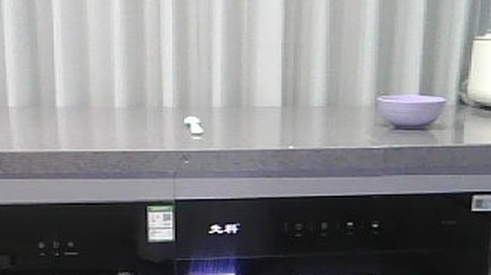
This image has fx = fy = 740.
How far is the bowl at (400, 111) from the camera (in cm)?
141.9
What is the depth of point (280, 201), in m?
1.30
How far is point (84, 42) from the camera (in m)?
1.83
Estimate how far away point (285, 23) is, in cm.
183.2
